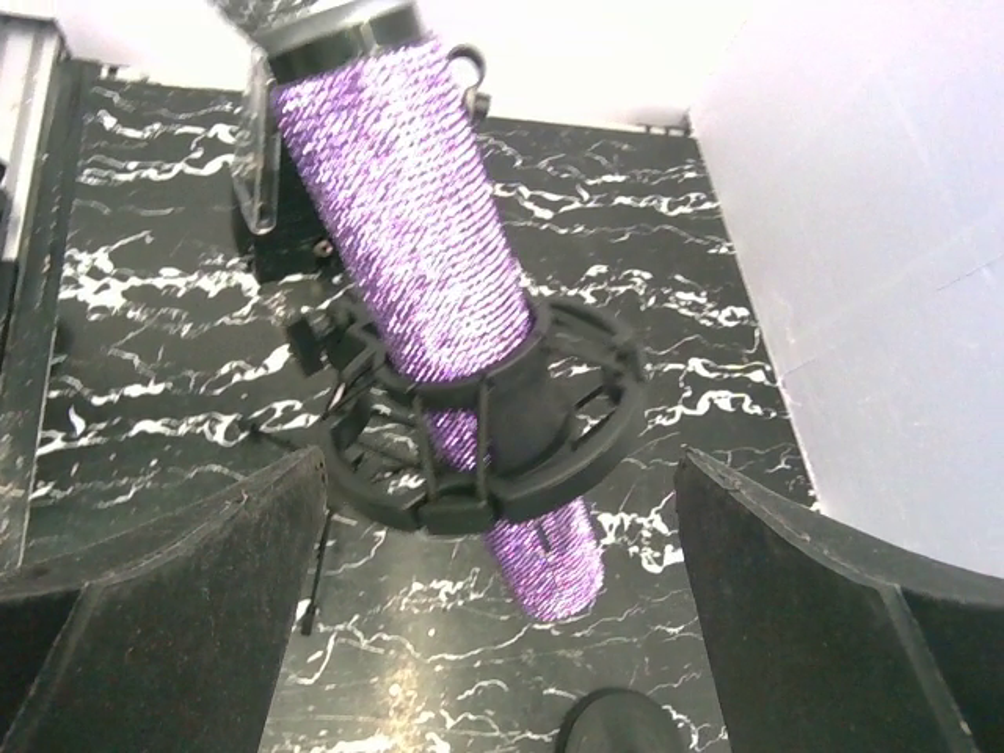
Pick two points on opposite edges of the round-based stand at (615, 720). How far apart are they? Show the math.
Real size ≈ 9.0 cm
Opposite edges: (565, 720), (672, 720)
Apparent size = 672 - 565 = 107 px
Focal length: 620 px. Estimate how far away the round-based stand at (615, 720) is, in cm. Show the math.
Distance = focal length × real size / apparent size = 620 × 9.0 / 107 = 52.1 cm
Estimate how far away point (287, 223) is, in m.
0.527
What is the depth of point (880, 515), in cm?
57.3
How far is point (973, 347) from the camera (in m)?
0.495
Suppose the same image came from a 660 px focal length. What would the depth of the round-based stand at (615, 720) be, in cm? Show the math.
Distance = focal length × real size / apparent size = 660 × 9.0 / 107 = 55.5 cm
